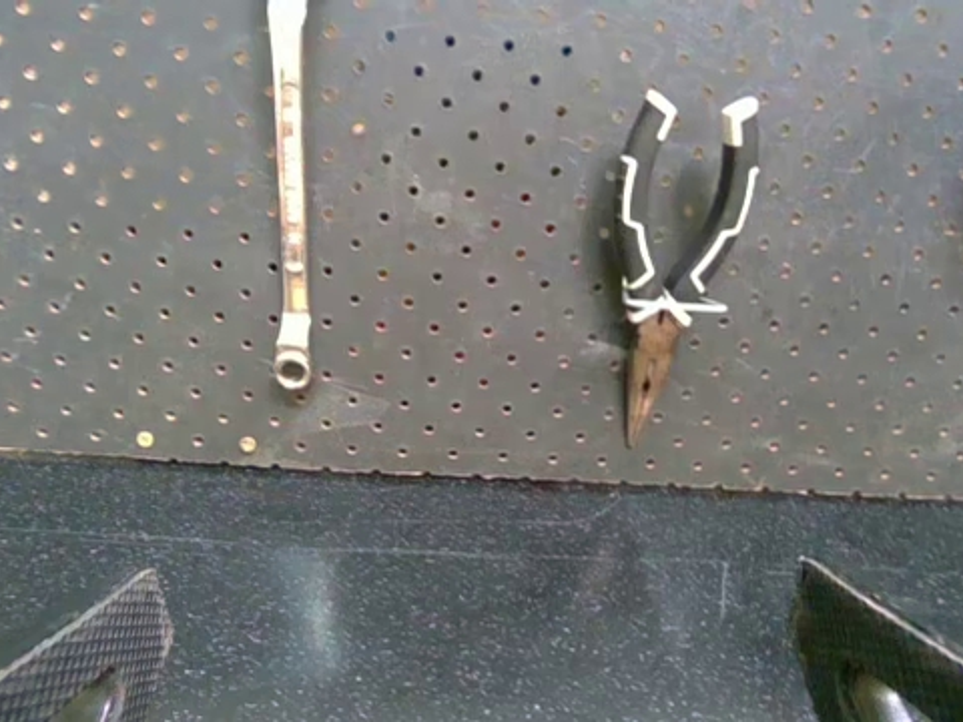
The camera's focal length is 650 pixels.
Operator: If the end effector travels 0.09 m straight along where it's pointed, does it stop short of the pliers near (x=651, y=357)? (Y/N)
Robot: Y
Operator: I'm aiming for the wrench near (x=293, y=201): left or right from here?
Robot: Hmm, left.
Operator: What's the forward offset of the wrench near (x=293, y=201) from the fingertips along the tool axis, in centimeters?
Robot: About 21 cm along the axis.
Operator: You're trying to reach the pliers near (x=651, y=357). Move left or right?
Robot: Right for the pliers near (x=651, y=357).
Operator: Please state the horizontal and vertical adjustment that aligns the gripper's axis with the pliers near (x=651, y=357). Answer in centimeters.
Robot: It's 8 cm to the right and 6 cm down in the gripper's frame.
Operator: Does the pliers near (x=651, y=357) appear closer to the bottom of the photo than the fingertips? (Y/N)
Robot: N.
